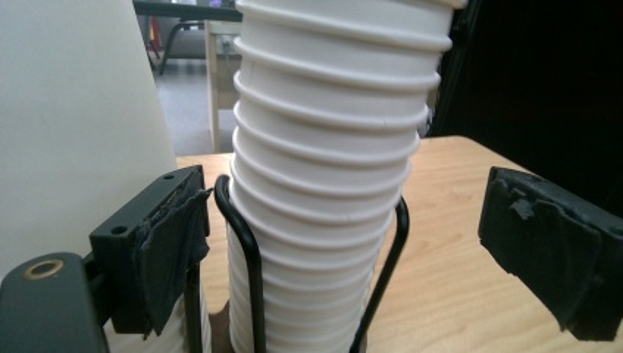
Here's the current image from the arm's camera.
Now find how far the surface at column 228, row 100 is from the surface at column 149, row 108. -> 1535 mm
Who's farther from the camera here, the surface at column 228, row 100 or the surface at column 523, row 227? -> the surface at column 228, row 100
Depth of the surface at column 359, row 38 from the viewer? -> 99 mm
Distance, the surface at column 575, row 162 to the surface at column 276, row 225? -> 1242 mm
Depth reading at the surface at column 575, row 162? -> 1023 mm
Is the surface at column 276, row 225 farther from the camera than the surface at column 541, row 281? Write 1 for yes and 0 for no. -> 1
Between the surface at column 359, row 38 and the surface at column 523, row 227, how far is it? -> 71 mm
